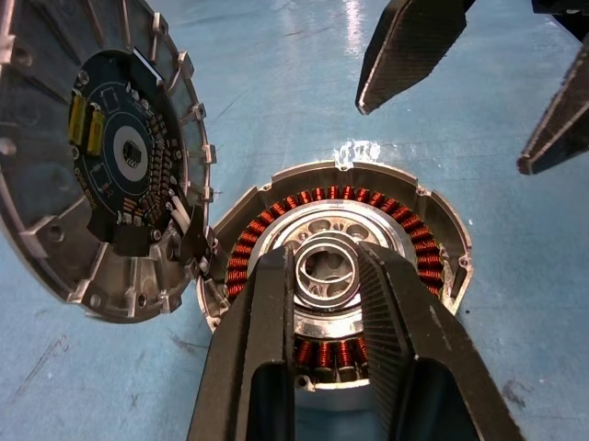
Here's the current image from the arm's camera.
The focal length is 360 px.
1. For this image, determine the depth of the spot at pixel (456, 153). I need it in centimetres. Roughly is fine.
Approximately 20 cm.
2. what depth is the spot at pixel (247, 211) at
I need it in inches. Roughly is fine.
Estimated at 6 in.
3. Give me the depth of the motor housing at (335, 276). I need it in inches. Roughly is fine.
Its depth is about 5 in.
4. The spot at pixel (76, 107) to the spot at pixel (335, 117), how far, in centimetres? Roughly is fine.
Roughly 18 cm.
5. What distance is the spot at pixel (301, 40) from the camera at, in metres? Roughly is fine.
The depth is 0.34 m.
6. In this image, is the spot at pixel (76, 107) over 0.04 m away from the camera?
Yes
